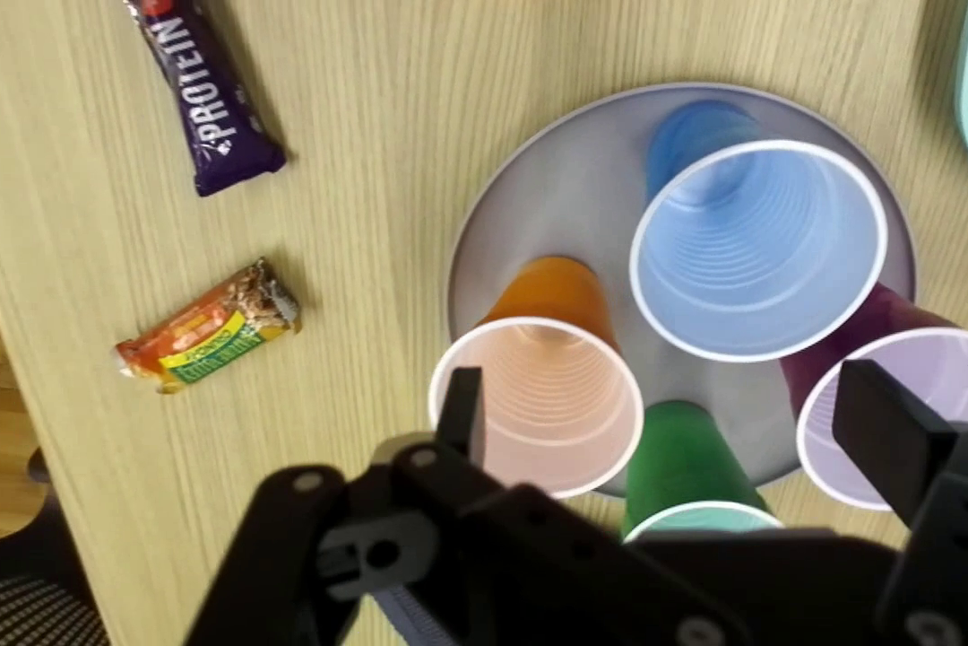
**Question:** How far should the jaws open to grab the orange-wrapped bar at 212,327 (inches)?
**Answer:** 1.7 in

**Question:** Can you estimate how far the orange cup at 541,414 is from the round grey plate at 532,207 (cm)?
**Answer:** 11.5 cm

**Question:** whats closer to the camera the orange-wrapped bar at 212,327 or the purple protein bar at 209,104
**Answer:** the purple protein bar

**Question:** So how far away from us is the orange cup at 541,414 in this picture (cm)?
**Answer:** 32.9 cm

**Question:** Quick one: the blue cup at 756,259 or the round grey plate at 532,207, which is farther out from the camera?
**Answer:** the round grey plate

